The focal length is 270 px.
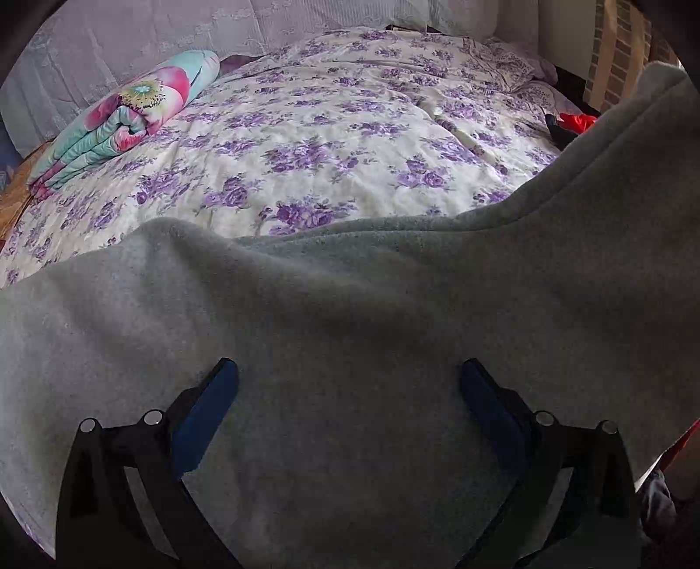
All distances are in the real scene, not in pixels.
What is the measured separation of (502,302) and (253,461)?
128 mm

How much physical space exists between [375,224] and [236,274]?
0.077m

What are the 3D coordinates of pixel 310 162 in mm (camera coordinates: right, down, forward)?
(-33, -113, 223)

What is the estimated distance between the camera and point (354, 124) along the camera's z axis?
0.878 feet

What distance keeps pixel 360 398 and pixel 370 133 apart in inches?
10.14

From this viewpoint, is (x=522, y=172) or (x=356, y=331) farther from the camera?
(x=522, y=172)

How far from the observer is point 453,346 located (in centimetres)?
10.5

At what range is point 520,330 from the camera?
102 mm

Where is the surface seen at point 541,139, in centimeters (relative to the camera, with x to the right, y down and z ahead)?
(30.9, -23.5, 29.7)

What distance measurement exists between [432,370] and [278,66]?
707 millimetres

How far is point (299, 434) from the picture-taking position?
94 mm

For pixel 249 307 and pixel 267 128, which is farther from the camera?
pixel 267 128

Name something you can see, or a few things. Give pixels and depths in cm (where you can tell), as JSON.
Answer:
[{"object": "folded floral quilt", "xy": [127, 118]}, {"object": "grey fleece pants", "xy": [350, 315], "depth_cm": 11.1}, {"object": "purple-flowered sheet", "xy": [327, 131], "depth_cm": 26.2}]

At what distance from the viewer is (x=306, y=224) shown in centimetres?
17.3

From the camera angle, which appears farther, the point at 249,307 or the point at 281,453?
the point at 249,307

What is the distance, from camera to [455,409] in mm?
93

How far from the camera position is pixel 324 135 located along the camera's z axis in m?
0.256

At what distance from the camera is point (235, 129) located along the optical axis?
288 millimetres
